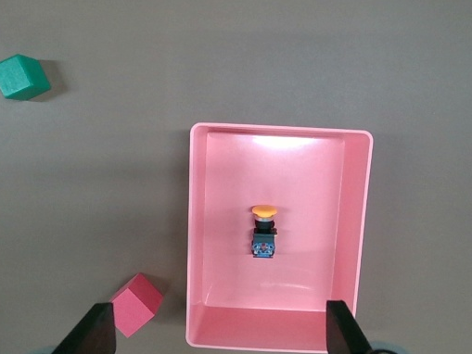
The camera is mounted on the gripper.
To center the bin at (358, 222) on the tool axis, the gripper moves 17 centimeters to the right and 4 centimeters down.
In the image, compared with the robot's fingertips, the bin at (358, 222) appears higher.
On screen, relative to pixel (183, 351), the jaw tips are higher.
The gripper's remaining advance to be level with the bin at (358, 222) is 33 centimeters.
